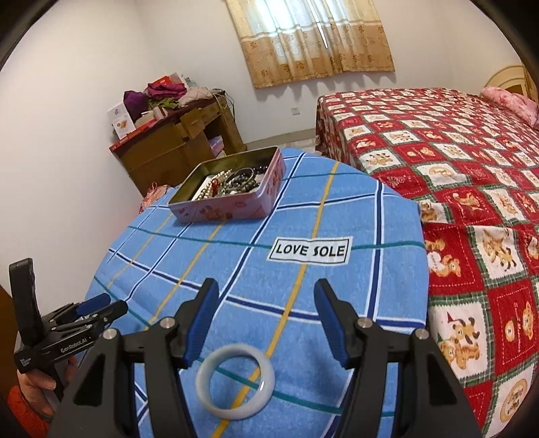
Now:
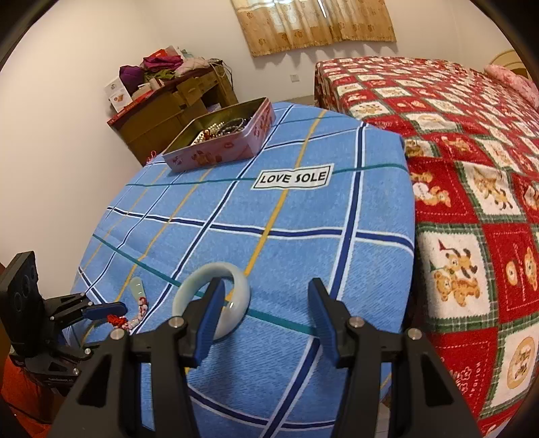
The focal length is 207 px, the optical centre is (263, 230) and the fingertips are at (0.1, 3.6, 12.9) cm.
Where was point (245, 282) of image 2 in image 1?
[270, 368]
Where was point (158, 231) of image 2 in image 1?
[168, 293]
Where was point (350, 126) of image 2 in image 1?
[367, 190]
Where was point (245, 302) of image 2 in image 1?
[271, 387]
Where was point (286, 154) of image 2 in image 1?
[302, 219]
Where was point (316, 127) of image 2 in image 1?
[331, 187]
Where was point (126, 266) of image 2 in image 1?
[136, 327]
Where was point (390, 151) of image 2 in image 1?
[409, 226]
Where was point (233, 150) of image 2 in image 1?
[246, 209]
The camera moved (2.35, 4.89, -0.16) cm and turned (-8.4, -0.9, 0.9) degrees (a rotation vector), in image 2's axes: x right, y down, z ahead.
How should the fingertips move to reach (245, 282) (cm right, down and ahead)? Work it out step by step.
Match in image 1: (270, 368)
Lens distortion: too large to triangulate
Depth by eye ≈ 15.5 cm
Right of the camera = (x − centre x) × depth / focal length = (245 − 263) × 15.5 / 207 = -1.3 cm
Down from the camera = (y − centre y) × depth / focal length = (282 − 230) × 15.5 / 207 = 3.9 cm
From the fingertips = (right, down, depth) − fingertips = (-1.3, 3.9, 15.5) − (0.1, 3.6, 12.9) = (-1.4, 0.3, 2.6) cm
If I closed now, would that point be between the fingertips? no
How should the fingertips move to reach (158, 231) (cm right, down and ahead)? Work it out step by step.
Match in image 1: (168, 293)
Lens distortion: too large to triangulate
Depth by eye ≈ 26.6 cm
Right of the camera ≈ -14.8 cm
Down from the camera ≈ 0.3 cm
From the fingertips = (right, down, depth) − fingertips = (-14.8, 0.3, 26.6) − (0.1, 3.6, 12.9) = (-14.9, -3.3, 13.7) cm
If I closed now, would that point be between the fingertips? no
